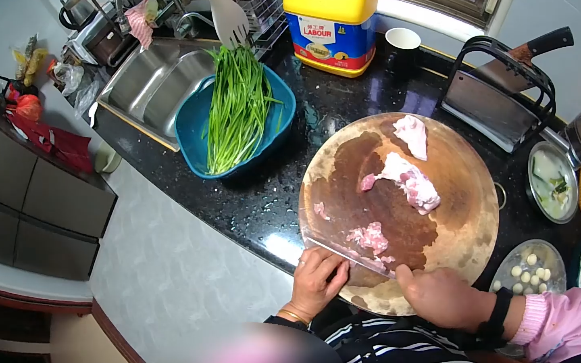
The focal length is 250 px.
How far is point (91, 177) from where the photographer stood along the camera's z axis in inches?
71.67

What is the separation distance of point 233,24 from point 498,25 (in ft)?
1.911

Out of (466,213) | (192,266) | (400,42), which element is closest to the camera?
(466,213)

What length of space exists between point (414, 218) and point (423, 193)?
58 mm

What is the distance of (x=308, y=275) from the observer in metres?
0.351

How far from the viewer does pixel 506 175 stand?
393mm

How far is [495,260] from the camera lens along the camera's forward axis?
35.0 cm

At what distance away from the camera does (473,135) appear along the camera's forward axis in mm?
447

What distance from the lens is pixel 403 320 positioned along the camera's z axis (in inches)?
12.07

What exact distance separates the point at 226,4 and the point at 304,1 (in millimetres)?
171

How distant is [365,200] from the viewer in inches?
16.62

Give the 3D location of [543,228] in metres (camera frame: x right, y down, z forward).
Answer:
(0.579, 0.116, 0.340)

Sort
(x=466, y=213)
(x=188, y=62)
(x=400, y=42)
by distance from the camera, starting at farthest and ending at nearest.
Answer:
(x=188, y=62) > (x=400, y=42) > (x=466, y=213)

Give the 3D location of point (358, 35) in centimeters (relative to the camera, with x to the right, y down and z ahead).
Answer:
(13.0, -29.4, 42.6)

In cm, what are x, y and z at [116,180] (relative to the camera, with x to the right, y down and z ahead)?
(-143.1, 0.1, 167.5)

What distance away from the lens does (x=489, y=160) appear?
0.414 meters

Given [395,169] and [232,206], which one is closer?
[395,169]

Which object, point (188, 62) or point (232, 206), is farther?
point (188, 62)

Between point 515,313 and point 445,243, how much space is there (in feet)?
0.669

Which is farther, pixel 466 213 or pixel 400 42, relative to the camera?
pixel 400 42

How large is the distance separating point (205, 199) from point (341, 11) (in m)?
0.485

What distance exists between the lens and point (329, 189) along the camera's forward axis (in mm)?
439

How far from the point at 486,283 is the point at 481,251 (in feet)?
0.257
